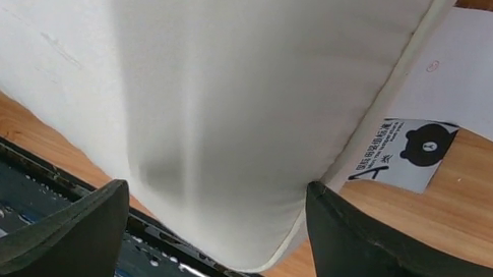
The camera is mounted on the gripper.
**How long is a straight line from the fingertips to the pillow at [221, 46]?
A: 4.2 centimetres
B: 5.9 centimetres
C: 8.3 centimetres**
B

